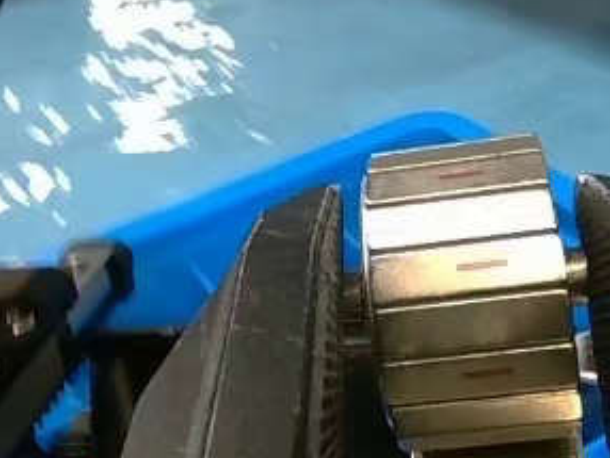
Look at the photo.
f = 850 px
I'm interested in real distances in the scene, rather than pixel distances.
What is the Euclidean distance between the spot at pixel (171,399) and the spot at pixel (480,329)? 3.8 centimetres
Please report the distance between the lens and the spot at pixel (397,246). 9.5 centimetres
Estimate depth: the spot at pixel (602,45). 52.3 centimetres
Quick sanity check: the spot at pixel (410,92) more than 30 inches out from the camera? No
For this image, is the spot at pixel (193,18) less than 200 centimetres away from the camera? Yes
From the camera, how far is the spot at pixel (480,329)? 9.2 centimetres
